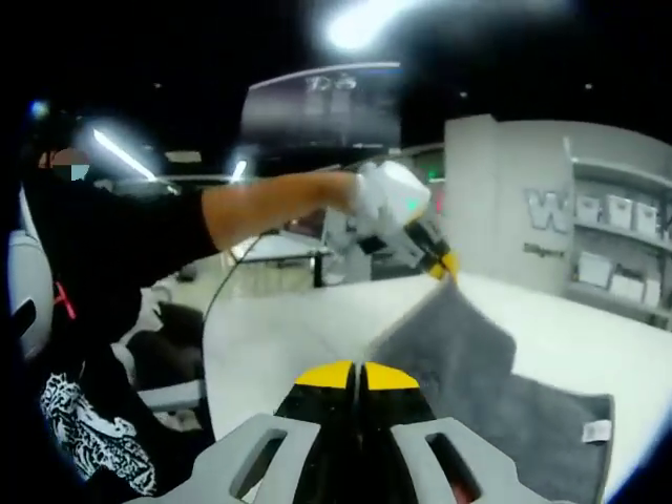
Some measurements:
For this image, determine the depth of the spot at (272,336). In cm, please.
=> 38.0 centimeters.
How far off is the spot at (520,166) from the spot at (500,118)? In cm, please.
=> 72.5 centimeters.
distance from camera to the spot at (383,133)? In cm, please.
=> 56.9 centimeters.
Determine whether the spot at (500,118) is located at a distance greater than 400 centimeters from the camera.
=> No.
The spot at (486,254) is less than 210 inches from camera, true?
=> Yes.
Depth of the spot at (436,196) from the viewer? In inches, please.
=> 109.6 inches.
